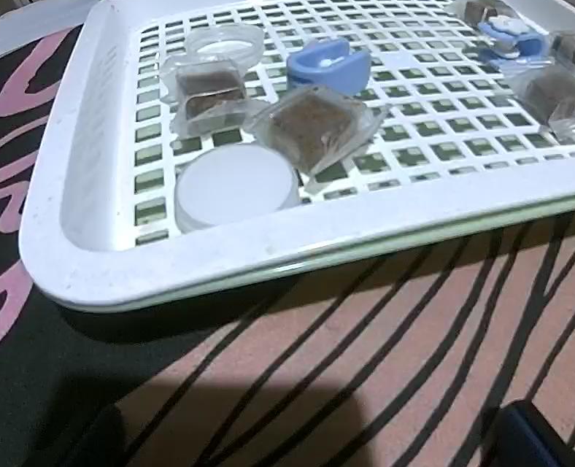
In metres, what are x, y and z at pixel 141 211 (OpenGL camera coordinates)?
(-0.048, 0.008, -0.143)

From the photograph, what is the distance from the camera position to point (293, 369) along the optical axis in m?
0.115

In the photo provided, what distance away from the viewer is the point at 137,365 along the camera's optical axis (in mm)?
117

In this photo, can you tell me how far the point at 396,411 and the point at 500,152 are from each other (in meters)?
0.106

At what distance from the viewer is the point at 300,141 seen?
138 millimetres

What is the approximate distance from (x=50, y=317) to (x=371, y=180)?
0.371ft

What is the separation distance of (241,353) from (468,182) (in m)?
0.075

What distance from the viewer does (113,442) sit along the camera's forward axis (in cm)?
9.6

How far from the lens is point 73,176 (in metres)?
0.126

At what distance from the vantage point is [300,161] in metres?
0.138

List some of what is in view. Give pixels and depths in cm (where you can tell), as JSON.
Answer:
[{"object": "white round lid", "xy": [237, 184], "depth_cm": 13.1}, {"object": "clear round cup", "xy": [228, 45]}, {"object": "white slotted tray", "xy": [82, 190], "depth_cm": 13.0}, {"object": "printed mat", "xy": [389, 306], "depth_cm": 12.6}]

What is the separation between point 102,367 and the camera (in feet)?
0.383

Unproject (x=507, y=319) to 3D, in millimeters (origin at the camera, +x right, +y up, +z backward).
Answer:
(66, -25, -121)

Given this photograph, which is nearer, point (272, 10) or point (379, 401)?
point (379, 401)

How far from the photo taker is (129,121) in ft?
0.587

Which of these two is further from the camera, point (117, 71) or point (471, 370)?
point (117, 71)

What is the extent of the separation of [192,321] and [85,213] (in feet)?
0.152
